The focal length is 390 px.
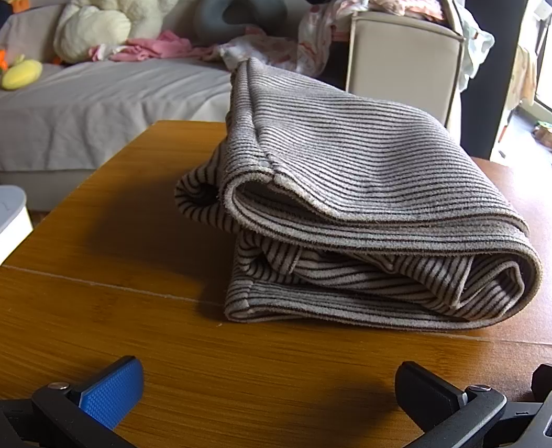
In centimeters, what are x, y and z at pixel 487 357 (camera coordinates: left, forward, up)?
(-10.4, 16.3, -6.2)

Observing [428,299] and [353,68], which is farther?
[353,68]

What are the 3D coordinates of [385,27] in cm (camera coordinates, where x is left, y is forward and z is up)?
(-22.3, 71.4, 41.0)

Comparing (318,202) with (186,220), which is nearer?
(318,202)

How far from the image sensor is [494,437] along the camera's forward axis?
7.7 cm

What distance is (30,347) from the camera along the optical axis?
0.500 ft

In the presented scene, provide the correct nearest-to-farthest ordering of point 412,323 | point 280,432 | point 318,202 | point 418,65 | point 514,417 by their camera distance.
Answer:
point 514,417, point 280,432, point 318,202, point 412,323, point 418,65

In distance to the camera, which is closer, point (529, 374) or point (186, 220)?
point (529, 374)

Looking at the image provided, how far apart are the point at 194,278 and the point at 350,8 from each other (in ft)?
2.516

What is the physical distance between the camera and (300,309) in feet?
0.552

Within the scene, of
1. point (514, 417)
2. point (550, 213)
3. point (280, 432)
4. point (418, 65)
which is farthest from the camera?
point (418, 65)

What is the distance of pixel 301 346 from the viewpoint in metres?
0.167

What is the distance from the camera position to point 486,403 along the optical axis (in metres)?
0.079

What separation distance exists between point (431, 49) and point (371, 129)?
64.8 cm

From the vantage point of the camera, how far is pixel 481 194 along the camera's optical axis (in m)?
0.174

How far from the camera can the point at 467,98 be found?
120.3cm

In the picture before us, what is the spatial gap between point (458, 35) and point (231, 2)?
808mm

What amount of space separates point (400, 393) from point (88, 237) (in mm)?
201

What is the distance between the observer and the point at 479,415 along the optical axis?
75 mm

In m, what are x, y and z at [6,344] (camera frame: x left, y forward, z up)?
(0.132, 0.152, -0.055)

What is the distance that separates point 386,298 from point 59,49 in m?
1.612

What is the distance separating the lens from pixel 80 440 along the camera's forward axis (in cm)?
6.5

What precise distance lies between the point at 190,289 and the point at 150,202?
3.86 inches
